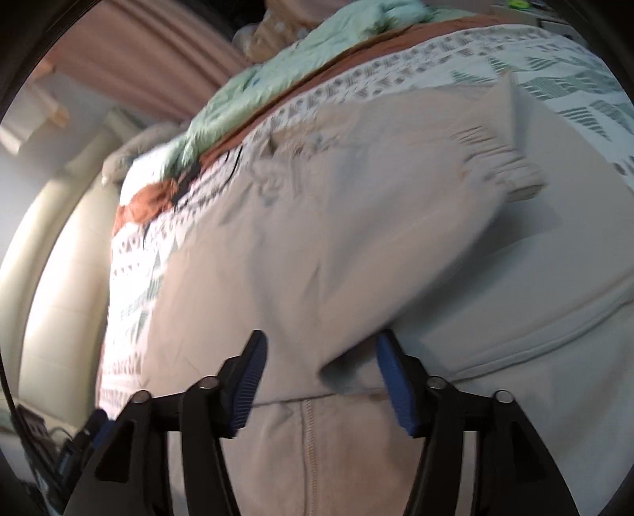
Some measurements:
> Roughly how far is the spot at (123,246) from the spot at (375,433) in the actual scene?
Around 901 millimetres.
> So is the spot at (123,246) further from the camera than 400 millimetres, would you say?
yes
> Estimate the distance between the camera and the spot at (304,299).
The spot at (304,299) sits about 203 millimetres away.
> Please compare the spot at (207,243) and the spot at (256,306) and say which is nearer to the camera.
The spot at (256,306) is nearer.
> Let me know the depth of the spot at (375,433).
Close to 124 millimetres.
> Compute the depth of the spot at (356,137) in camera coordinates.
That's 262 millimetres.
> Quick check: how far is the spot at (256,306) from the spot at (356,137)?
It's about 224 millimetres.
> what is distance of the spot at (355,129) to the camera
Maybe 269 millimetres.
